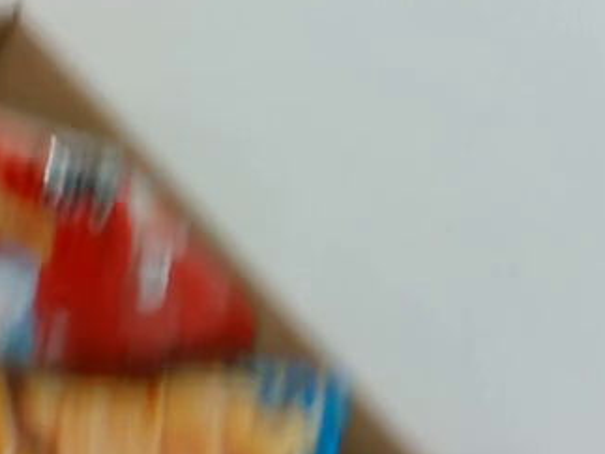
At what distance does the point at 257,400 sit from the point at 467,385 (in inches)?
4.26

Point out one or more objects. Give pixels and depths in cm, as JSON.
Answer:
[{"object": "red bag", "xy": [88, 265], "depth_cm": 40.7}]

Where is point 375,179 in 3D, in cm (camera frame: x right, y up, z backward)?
(2.9, 1.9, -45.2)

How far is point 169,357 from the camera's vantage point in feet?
1.377

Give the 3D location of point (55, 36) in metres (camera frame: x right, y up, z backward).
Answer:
(-0.113, 0.087, -0.518)

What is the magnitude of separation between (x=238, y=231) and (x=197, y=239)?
0.036 meters

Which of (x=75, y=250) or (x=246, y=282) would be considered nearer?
(x=75, y=250)

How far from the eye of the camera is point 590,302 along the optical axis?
417 millimetres

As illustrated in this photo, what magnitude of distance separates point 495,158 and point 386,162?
4.5cm

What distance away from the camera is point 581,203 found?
415 millimetres

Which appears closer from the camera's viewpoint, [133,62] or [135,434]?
[135,434]

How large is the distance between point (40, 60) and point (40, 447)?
0.199m

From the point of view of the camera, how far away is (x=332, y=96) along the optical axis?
0.457m

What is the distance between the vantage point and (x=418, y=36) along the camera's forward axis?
43.8 cm

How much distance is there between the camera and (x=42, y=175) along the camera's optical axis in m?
0.415

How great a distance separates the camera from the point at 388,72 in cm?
44.5

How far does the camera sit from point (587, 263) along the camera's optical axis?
41.6 centimetres
